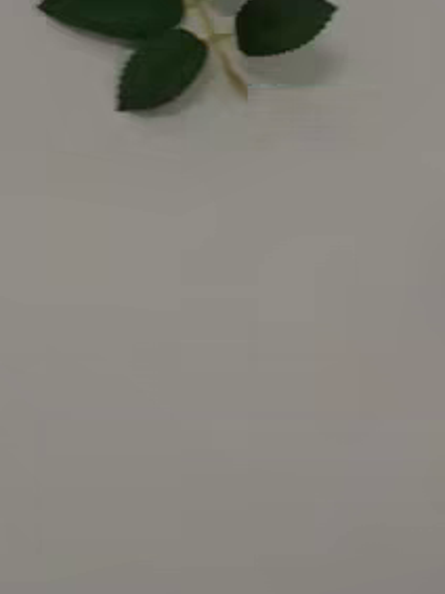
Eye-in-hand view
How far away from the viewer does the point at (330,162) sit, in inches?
14.2
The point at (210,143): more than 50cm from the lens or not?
nope
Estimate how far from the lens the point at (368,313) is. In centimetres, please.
35.4
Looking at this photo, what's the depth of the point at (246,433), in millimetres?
339
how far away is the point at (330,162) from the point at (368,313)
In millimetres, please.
69
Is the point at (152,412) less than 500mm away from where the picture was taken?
yep
